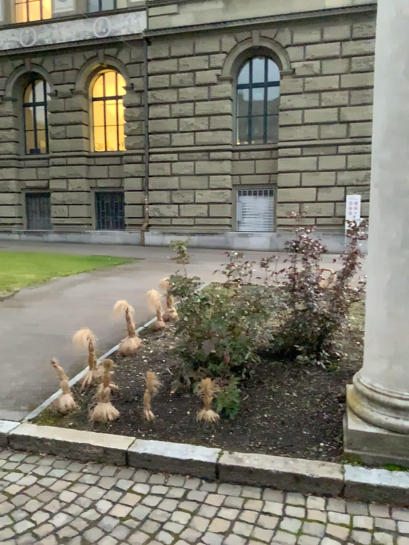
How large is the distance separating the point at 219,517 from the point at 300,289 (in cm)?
208

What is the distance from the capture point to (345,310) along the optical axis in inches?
155

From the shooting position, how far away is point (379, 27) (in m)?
2.48

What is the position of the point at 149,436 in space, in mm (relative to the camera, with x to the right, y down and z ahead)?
(-348, 1086, 2879)

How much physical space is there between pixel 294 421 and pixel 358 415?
478mm

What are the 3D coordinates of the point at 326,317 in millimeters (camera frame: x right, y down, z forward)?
(1037, 430, 3820)

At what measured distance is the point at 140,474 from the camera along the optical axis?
103 inches

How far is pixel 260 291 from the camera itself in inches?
135

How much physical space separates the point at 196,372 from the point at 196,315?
1.53 ft

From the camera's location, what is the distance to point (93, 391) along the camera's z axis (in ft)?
11.3

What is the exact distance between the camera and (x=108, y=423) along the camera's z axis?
3059 millimetres

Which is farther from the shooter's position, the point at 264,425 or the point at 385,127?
the point at 264,425

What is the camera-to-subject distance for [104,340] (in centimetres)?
497

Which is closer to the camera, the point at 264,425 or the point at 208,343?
the point at 264,425

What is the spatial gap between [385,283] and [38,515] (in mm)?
2224

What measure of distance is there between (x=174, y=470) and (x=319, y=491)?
2.68ft

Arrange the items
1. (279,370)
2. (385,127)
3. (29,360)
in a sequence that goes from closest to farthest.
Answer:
(385,127), (279,370), (29,360)

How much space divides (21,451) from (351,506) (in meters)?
2.01

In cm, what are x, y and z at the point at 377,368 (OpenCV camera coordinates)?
(103, 60, 267)

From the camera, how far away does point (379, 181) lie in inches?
100

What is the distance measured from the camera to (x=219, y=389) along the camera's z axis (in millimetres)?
3305

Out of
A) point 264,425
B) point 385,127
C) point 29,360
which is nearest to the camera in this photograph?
point 385,127
